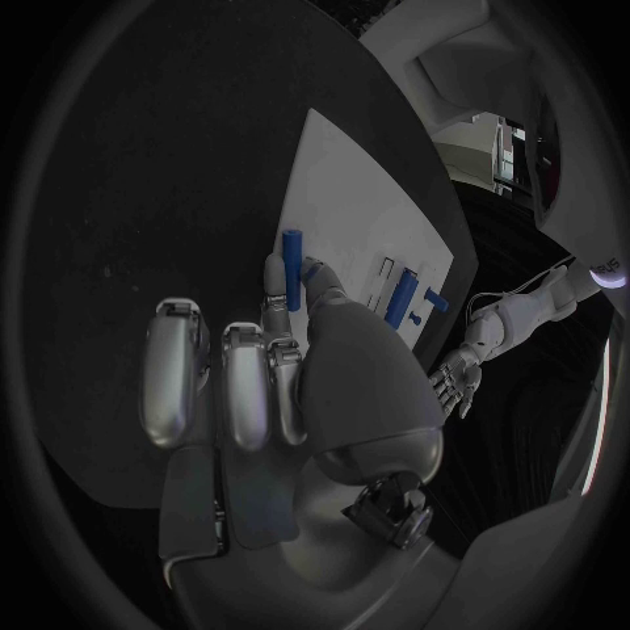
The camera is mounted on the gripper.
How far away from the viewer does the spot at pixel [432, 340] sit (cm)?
47.8 cm
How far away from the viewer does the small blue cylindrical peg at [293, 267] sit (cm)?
12.9 cm
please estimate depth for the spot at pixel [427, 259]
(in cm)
24.5 cm
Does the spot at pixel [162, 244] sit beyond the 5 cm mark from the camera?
Yes
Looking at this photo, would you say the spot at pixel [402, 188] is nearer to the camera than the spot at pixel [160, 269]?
No
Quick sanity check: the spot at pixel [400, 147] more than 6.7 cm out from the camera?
Yes
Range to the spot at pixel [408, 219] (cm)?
18.6 cm
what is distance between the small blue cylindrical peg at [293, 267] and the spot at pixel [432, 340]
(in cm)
53.7 cm
